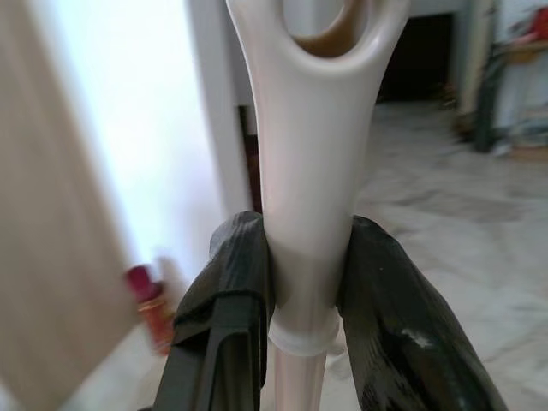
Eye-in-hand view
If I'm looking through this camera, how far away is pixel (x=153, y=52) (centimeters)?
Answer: approximately 80.2 cm
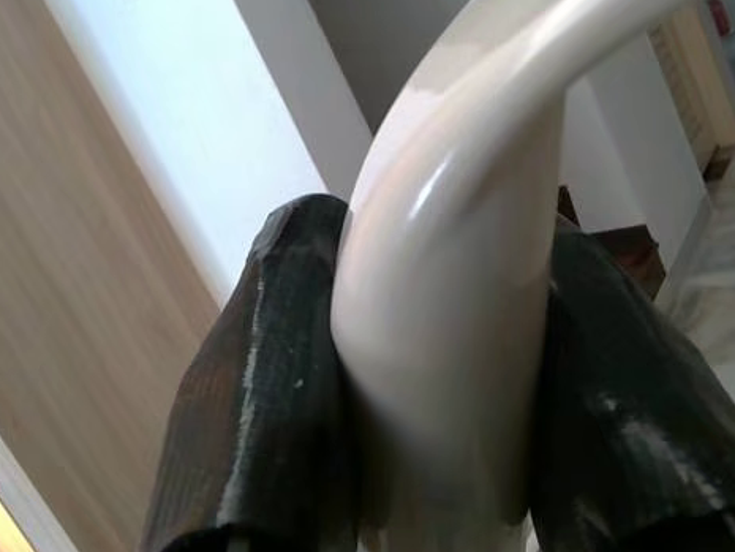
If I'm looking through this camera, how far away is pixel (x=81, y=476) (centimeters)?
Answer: approximately 104.4 cm
